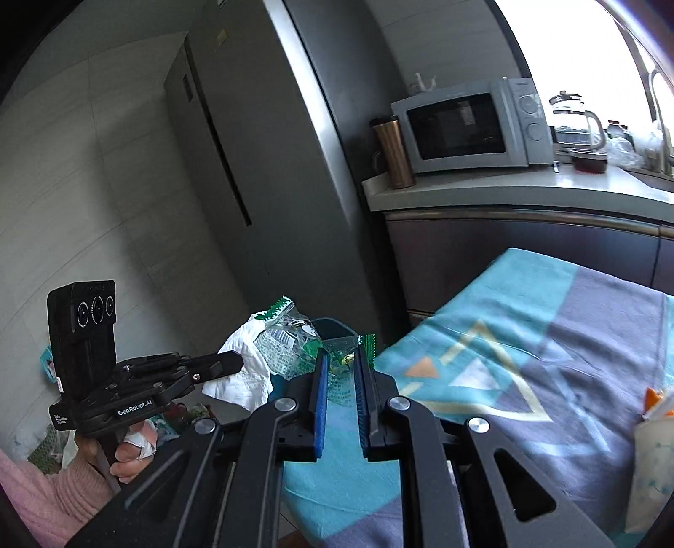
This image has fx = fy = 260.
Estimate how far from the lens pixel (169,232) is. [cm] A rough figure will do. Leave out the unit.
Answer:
109
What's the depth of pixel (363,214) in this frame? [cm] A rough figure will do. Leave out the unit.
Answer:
68
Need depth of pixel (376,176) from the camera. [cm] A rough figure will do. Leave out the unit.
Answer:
70
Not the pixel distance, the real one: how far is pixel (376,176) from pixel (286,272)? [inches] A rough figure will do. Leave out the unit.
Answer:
20
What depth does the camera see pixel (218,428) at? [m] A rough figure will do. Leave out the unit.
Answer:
0.07
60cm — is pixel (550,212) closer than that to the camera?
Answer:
Yes
